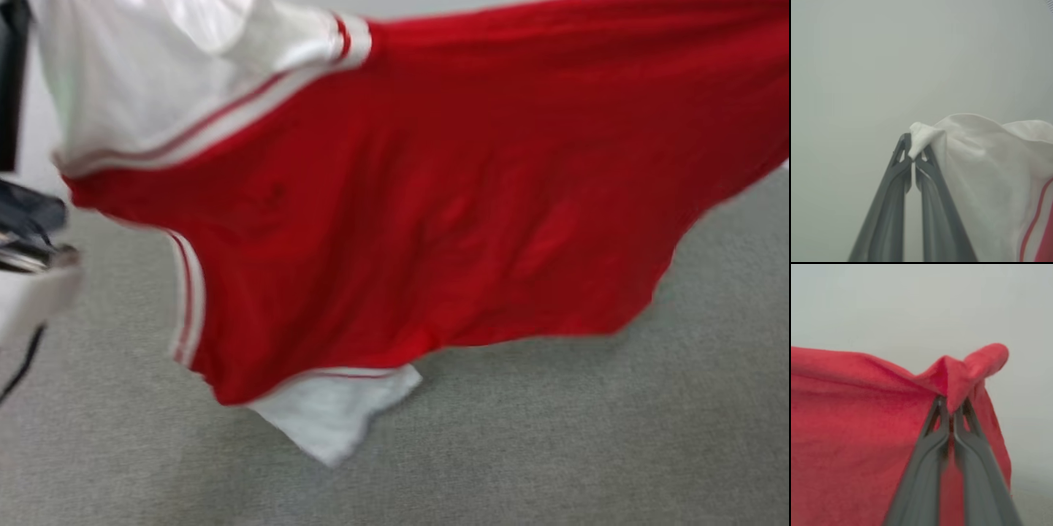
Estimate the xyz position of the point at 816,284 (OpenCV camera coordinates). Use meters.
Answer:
(-0.270, -0.285, 0.626)

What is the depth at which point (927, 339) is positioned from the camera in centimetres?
59.4

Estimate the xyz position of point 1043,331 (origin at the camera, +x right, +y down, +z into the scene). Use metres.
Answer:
(0.269, -0.142, 0.495)

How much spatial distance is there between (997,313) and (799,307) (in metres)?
0.530

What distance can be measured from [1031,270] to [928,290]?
0.741ft

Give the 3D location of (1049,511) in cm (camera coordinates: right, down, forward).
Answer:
(27.4, 25.3, 48.8)

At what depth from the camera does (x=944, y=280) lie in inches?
20.45

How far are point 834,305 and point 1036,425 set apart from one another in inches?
24.35

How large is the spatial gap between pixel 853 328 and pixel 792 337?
0.212 m

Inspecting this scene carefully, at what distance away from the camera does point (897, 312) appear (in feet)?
1.931

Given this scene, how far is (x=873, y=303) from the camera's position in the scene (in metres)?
0.599

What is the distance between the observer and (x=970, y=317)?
21.05 inches

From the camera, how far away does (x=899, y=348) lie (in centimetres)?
63.1

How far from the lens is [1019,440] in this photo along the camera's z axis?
0.638 metres

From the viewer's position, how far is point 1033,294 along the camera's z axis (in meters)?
0.470

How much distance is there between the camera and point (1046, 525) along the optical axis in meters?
0.458

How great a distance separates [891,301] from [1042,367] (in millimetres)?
397

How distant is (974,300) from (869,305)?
26.2cm
